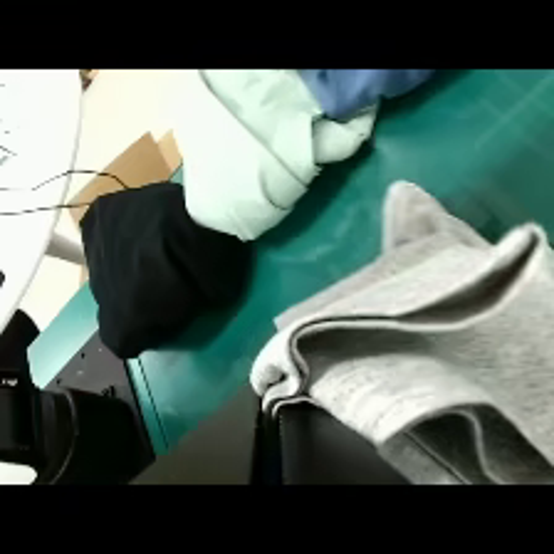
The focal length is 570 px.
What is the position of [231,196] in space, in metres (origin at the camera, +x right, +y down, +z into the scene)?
(-0.007, -0.085, 0.434)

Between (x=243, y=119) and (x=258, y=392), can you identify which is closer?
(x=258, y=392)

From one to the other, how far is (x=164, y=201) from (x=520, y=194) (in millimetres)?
262

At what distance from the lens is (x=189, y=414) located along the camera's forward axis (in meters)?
0.510

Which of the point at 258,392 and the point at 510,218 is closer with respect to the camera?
the point at 258,392

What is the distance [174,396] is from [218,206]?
19.1cm

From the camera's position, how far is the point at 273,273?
484mm

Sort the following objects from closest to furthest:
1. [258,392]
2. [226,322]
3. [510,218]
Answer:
1. [258,392]
2. [510,218]
3. [226,322]

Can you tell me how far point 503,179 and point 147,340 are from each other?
321 mm

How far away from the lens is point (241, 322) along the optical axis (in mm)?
494

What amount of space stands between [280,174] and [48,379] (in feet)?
1.383

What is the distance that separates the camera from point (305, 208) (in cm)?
48.0

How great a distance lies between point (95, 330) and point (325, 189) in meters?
0.324

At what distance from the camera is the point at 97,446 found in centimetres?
50.9

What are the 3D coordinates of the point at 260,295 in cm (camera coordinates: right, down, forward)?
(1.7, -1.0, 48.7)

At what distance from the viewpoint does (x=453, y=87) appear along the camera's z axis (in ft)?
1.368

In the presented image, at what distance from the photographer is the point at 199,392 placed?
0.508m

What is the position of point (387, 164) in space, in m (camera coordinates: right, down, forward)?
(0.113, -0.111, 0.439)

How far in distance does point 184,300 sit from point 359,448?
375mm

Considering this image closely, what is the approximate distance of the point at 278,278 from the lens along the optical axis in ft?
1.572

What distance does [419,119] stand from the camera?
430 mm

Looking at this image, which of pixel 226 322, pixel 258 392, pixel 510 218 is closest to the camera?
pixel 258 392
